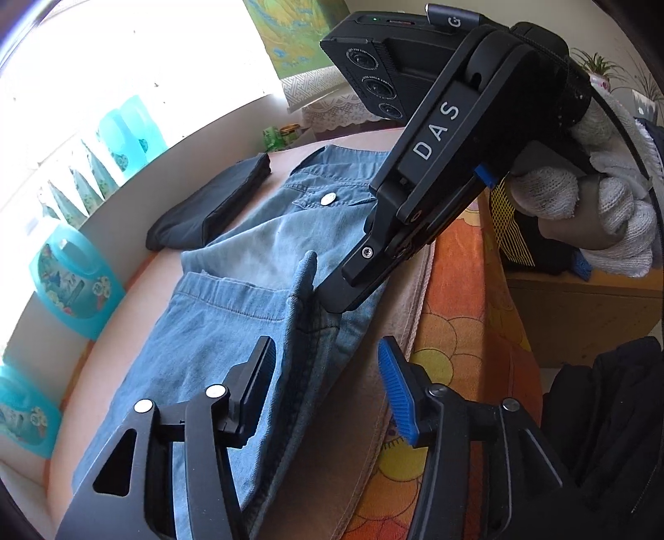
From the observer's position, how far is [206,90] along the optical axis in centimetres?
58.0

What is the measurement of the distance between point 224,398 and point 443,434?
6.9 cm

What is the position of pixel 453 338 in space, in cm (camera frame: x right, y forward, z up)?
(7.9, 14.3, -3.9)

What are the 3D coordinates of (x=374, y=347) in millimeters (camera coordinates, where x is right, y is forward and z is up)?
(30, 160, -46)

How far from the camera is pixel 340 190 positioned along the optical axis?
27.6 cm

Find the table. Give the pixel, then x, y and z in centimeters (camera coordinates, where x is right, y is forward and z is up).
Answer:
(137, 274), at (-43.8, 46.7, 0.4)

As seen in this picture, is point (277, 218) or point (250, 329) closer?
point (250, 329)

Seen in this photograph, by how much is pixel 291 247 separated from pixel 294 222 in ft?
0.109

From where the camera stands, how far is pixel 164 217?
1.616 ft

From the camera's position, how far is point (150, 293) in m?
0.367

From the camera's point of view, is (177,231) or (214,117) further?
(214,117)

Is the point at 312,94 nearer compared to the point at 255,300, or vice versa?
the point at 255,300

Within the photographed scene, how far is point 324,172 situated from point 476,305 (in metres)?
0.264

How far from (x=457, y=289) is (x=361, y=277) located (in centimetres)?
9.5

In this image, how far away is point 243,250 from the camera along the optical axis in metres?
0.260

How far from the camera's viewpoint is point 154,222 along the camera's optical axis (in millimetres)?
496

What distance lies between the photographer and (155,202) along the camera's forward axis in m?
0.490

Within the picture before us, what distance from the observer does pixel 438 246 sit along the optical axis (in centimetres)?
20.0
